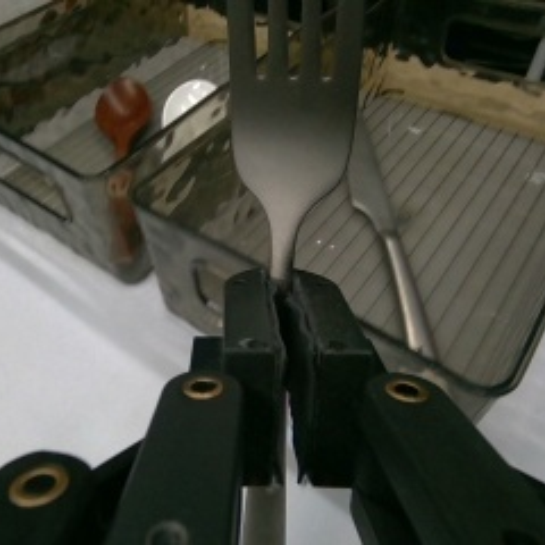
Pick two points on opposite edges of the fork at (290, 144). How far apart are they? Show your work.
True span ~ 2.0 cm
Opposite edges: (232, 144), (350, 144)
Span in pixels = 350 - 232 = 118 px
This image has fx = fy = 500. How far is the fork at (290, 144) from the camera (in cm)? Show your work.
Depth = focal length * true span / span in pixels = 500 * 2.0 / 118 = 8.5 cm
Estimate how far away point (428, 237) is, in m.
0.275
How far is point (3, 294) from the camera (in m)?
0.276
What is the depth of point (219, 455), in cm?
5.7
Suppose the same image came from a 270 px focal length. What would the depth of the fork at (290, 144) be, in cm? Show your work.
Depth = focal length * true span / span in pixels = 270 * 2.0 / 118 = 4.6 cm
